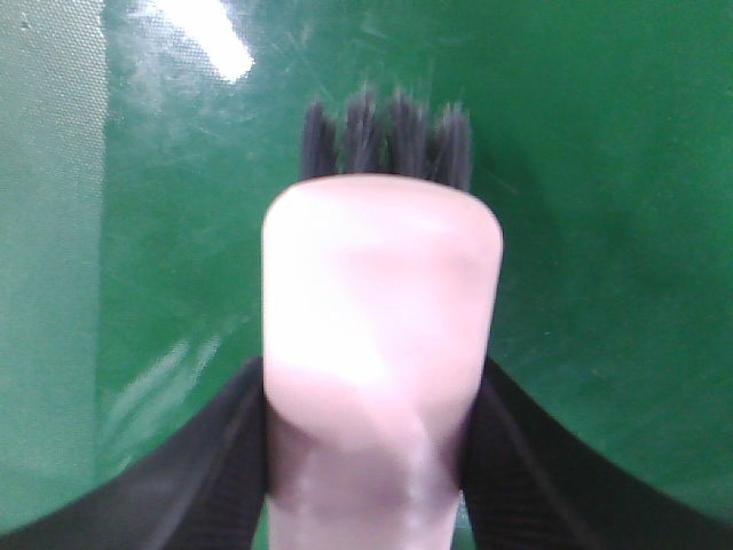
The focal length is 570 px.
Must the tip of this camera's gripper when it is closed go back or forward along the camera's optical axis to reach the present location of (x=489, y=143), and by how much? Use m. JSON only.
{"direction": "forward", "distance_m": 0.069}

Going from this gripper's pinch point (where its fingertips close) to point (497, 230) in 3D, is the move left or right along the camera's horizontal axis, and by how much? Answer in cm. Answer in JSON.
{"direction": "right", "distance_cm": 2.5}

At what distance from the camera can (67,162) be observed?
194 millimetres

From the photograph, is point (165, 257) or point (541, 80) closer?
point (541, 80)

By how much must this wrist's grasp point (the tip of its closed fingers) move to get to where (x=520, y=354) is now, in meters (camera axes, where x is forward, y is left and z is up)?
(0.095, -0.058, -0.007)

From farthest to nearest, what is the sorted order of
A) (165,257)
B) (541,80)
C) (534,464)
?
(165,257) > (541,80) > (534,464)

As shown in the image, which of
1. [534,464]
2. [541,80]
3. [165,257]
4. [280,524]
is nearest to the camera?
[534,464]

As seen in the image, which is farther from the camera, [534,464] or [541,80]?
[541,80]

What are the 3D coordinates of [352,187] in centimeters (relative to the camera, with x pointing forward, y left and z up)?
(10.2, 0.3, 1.2)

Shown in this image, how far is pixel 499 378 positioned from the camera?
0.111 meters

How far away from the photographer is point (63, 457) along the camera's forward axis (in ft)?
0.770

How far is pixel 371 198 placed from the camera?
0.099 metres

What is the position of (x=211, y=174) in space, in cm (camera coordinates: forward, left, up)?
(19.4, 5.3, 2.8)

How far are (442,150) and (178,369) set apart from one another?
14.1 cm

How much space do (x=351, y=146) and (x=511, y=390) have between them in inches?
2.49

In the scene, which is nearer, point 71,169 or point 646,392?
point 71,169

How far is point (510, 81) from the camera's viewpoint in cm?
18.3

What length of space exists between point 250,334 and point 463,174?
114 millimetres

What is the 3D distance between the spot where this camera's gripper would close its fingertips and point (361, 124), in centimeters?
6.2

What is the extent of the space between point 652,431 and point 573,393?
37 mm

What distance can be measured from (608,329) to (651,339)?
0.054ft

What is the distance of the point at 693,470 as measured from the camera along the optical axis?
0.231m

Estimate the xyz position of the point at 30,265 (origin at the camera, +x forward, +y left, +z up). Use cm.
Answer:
(20.6, 12.1, -0.3)

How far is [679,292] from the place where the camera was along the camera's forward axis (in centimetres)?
20.5

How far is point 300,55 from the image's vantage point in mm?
181

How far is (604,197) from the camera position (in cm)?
19.4

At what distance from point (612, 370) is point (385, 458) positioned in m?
0.157
